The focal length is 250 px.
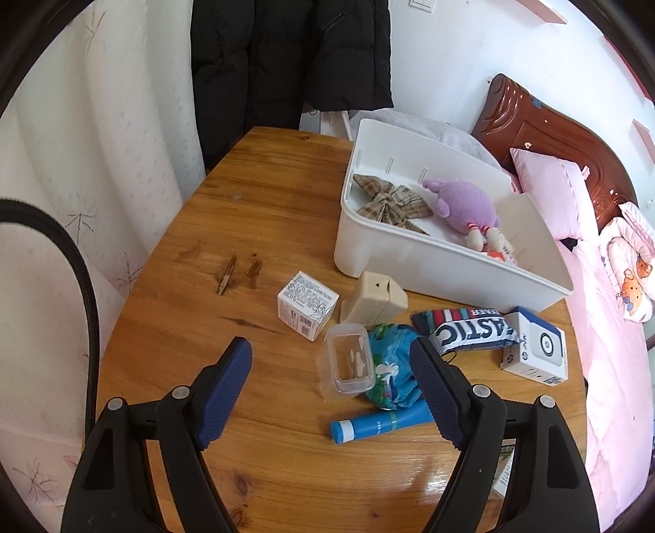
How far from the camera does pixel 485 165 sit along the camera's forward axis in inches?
12.93

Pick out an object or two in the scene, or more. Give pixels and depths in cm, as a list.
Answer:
- small white printed carton (307, 306): 18.9 cm
- round varnished wooden table (254, 213): 29.1 cm
- white rectangular plastic bin (414, 263): 21.5 cm
- smooth blue tube (379, 424): 16.6 cm
- brown plaid fabric bow (389, 201): 29.4 cm
- soft purple plush toy (467, 207): 28.6 cm

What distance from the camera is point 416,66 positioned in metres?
0.63

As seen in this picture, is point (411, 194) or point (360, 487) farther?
point (411, 194)

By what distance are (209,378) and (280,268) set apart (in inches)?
7.12

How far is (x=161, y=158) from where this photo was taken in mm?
222

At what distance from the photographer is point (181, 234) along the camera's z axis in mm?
257

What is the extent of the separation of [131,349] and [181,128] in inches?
11.85

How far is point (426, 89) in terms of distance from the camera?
0.70m

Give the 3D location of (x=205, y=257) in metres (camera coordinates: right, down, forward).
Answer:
(-0.130, -0.018, 0.245)

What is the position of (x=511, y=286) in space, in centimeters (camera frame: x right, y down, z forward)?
(19.0, 1.2, 21.0)

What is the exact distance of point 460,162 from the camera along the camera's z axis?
337 millimetres

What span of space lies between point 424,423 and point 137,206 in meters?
0.37

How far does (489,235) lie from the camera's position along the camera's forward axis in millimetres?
279

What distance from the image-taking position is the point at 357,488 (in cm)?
14.6

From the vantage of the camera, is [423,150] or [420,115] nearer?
[423,150]

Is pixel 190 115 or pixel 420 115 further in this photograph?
pixel 420 115

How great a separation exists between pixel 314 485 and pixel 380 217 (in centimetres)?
26.9
